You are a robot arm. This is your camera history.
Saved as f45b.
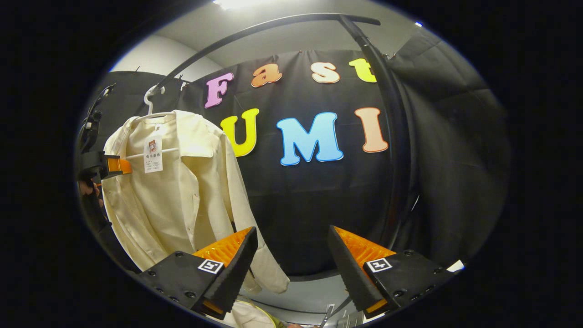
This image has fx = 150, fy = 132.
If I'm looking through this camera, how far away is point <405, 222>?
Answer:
Approx. 0.830 m
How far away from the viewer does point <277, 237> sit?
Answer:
Approx. 0.945 m
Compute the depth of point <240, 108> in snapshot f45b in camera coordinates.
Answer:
Approx. 0.936 m
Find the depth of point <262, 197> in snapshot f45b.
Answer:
Approx. 0.935 m
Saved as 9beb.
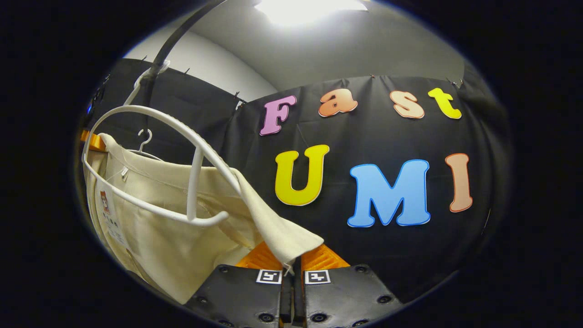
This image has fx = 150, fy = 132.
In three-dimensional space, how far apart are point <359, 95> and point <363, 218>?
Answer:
Approx. 0.812 m
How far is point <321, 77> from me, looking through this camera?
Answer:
Approx. 2.149 m
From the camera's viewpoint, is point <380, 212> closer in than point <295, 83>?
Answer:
Yes
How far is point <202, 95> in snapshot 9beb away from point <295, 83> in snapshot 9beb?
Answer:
Approx. 2.047 m
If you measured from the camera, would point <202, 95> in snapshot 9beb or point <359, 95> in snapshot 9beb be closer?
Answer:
Point <359, 95> in snapshot 9beb
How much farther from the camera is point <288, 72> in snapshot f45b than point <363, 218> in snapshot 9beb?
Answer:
0.297 m
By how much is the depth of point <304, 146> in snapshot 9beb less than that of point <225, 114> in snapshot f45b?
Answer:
0.132 m
